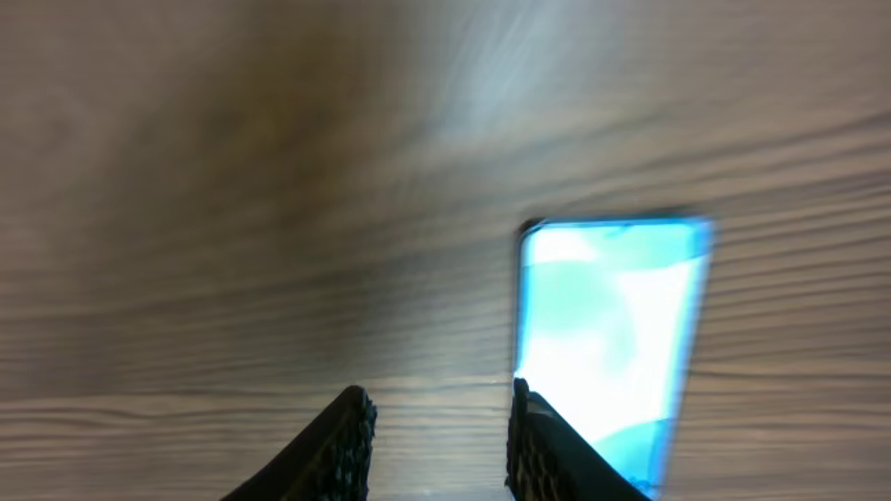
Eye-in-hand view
What is the projected distance from the fingertips to the phone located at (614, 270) along the approach direction?

around 10.1 centimeters

So is the phone left of the fingers, or right of them?

right

